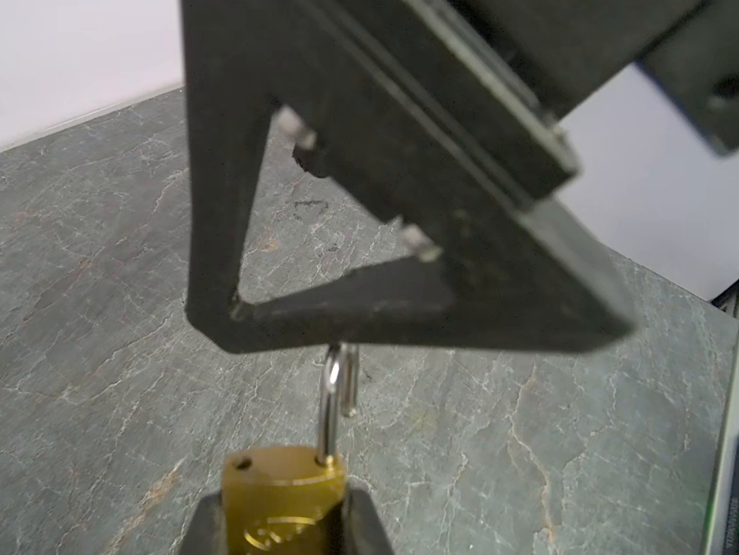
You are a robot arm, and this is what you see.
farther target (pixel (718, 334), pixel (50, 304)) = Pixel (718, 334).
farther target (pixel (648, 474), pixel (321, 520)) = Pixel (648, 474).
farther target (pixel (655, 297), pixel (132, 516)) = Pixel (655, 297).
